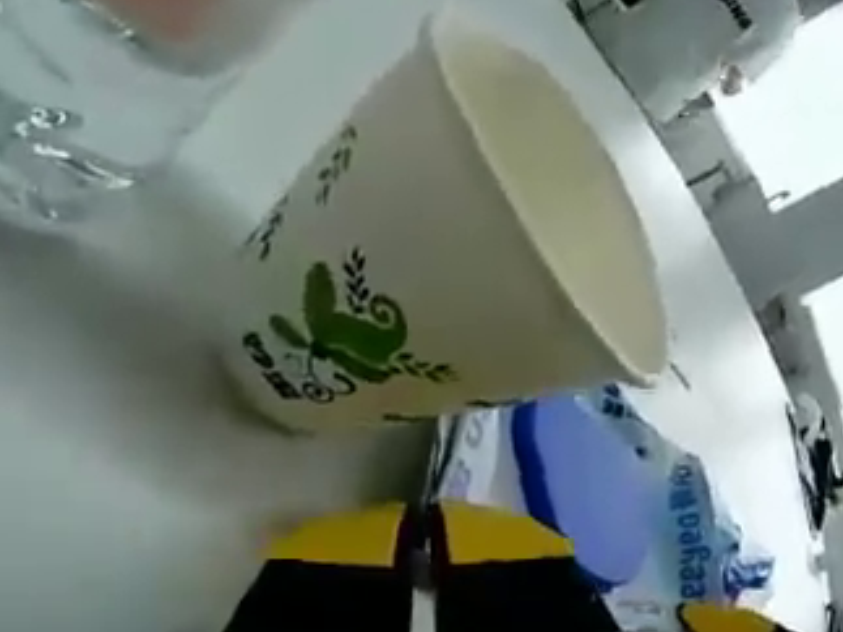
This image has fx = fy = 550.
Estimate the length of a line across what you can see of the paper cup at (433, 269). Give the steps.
Real span ~ 5.7 cm
Edges: (400, 60), (456, 408)
Apparent span = sqrt((456 - 400)**2 + (408 - 60)**2) = 352 px
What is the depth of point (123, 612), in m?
0.075
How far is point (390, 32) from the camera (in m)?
0.253
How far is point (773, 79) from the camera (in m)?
3.398
